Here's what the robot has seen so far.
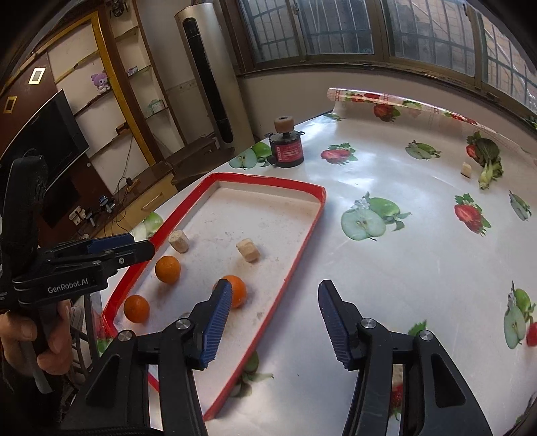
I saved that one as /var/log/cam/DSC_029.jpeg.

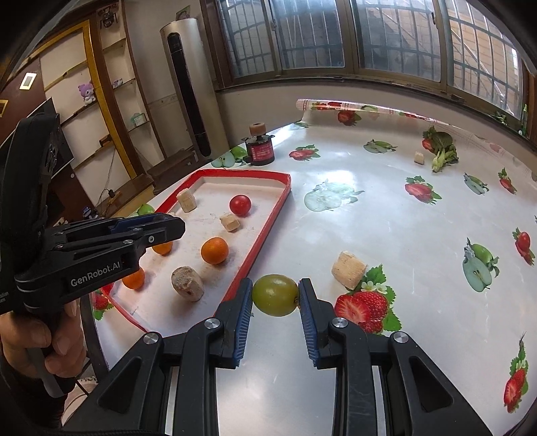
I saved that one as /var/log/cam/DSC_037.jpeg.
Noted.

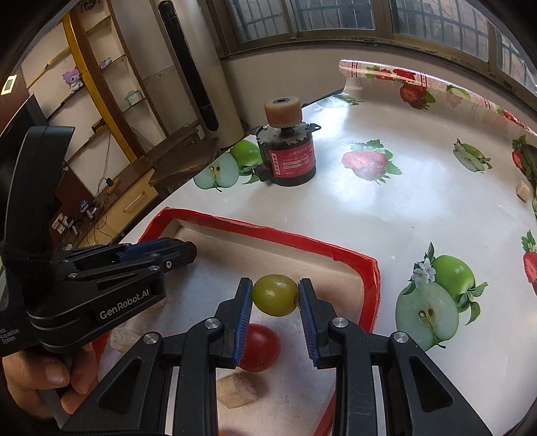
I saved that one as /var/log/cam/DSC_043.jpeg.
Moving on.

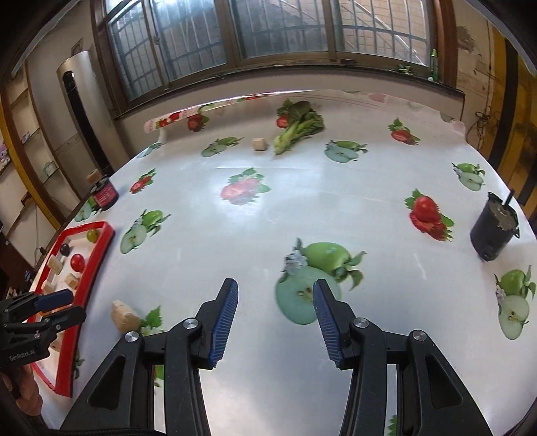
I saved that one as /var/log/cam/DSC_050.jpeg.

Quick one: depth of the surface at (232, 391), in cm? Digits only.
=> 12.8
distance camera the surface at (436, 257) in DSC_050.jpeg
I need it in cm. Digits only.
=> 17.7
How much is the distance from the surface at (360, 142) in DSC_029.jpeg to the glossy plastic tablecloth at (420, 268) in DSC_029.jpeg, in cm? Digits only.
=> 30.9
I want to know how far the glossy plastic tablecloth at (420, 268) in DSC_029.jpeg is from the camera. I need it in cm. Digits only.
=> 18.6
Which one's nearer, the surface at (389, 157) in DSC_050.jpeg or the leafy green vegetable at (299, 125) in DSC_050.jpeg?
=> surface at (389, 157) in DSC_050.jpeg
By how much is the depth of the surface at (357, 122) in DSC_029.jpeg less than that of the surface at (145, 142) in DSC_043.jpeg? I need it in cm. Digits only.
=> 106.0
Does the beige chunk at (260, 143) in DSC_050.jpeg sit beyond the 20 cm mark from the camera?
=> Yes.
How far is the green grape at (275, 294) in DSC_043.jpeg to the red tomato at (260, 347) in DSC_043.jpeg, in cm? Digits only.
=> 3.4
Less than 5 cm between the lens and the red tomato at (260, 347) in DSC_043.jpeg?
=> No.
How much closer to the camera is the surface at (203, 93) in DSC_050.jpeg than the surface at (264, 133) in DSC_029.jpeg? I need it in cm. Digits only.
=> 91.1
